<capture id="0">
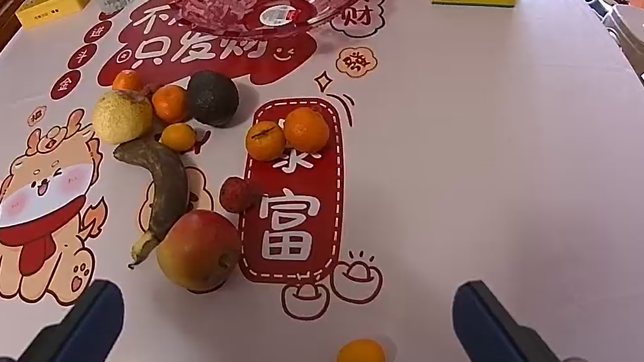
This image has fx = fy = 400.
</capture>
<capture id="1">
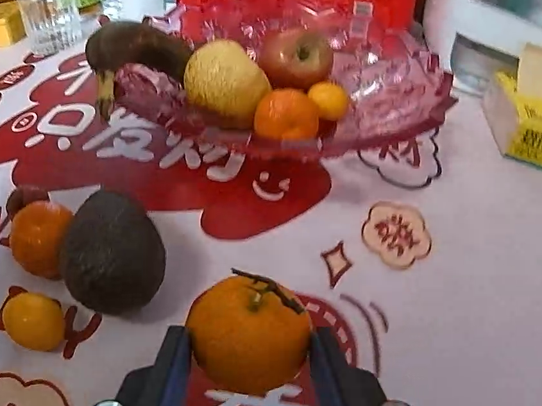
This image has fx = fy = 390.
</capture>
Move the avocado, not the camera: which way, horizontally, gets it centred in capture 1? right
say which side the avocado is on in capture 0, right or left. left
